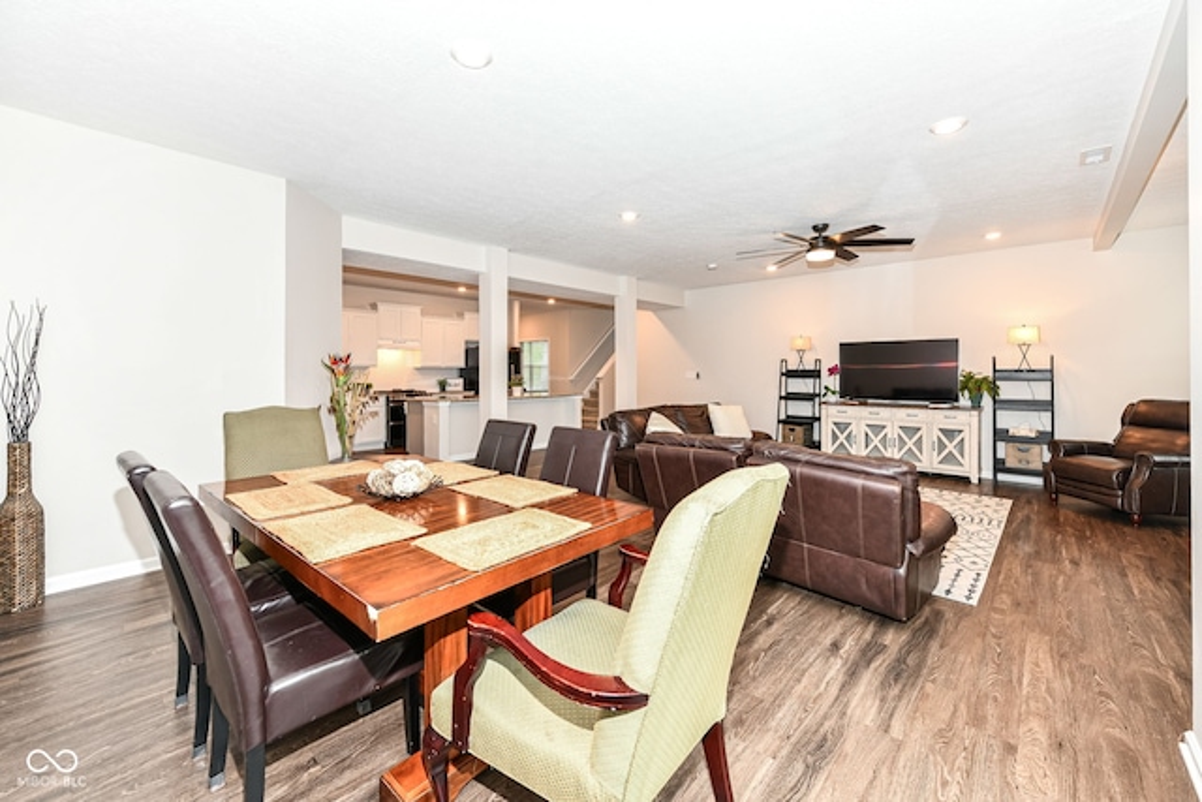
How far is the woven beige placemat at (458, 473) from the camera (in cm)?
255.7
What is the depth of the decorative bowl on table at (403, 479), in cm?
207.4
